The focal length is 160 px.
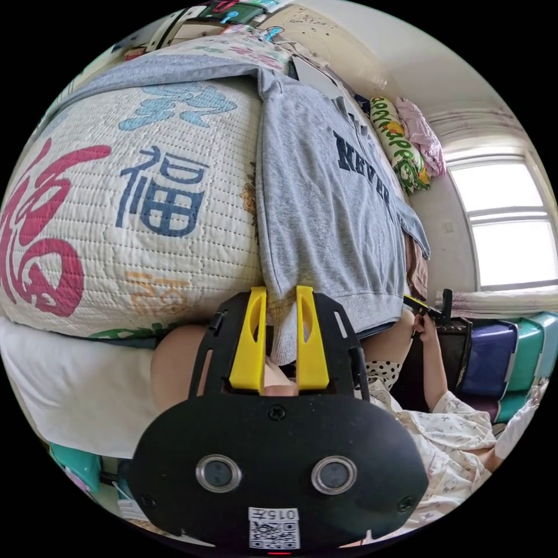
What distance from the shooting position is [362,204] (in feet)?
1.154

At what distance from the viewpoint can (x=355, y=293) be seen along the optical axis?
0.284 meters

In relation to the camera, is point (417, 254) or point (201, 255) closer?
point (201, 255)

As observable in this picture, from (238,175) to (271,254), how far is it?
11.3cm

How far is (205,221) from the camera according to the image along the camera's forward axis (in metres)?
0.148

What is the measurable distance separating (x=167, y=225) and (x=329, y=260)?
0.220 m

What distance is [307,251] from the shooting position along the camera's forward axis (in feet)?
0.685

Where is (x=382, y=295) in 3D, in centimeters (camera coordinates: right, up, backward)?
(26.6, -2.8, -37.5)

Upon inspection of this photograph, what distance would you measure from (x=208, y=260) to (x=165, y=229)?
0.053 metres

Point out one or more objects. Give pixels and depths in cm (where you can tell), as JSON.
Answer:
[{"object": "quilted bedspread", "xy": [145, 192]}, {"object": "bright window", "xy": [511, 226]}, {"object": "rolled green-print pillow", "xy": [401, 145]}, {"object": "gray long sleeve", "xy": [325, 209], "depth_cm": 25.4}]

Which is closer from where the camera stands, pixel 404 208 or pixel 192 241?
pixel 192 241

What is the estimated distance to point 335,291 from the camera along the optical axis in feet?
0.810

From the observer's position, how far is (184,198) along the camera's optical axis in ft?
0.442

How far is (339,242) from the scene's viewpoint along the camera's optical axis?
0.270 meters

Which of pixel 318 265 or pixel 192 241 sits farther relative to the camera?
pixel 318 265

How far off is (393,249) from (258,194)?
0.528 meters

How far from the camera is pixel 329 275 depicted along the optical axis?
24.4cm

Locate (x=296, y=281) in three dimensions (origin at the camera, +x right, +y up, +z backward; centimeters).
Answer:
(1.8, 0.4, -19.0)
